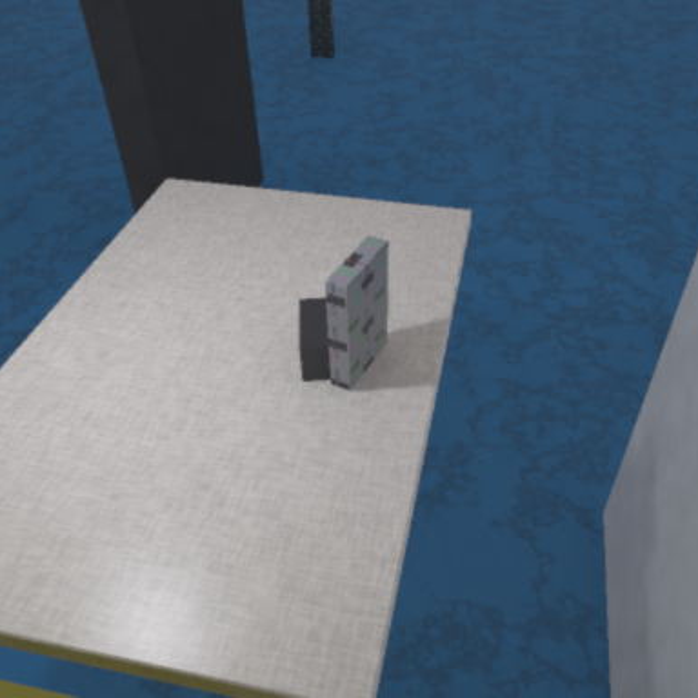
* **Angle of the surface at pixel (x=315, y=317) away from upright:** 90 deg
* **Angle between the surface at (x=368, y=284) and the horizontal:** 90 deg
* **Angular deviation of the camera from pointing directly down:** 48 deg
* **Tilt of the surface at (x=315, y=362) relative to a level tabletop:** 90 deg
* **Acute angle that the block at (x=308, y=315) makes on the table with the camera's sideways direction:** 87 deg
